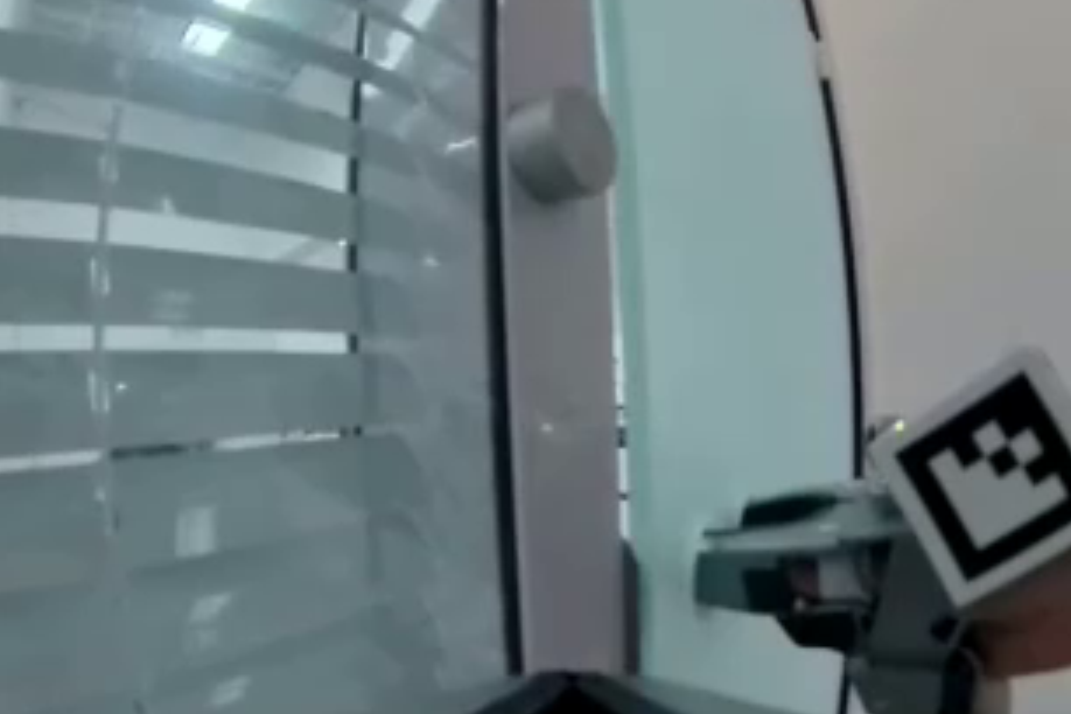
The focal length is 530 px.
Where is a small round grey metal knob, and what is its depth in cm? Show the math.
Location: (568, 173)
Endpoints: (545, 100), (577, 197)
Size in pixels = sqrt((577 - 545)^2 + (197 - 100)^2) = 102 px
Real size: about 2.4 cm
Distance from the camera = focal length * real size / size in pixels = 530 * 2.4 / 102 = 12.5 cm
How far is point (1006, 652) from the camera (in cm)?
17.0
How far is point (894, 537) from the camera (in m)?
0.19
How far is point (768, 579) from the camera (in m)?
0.22
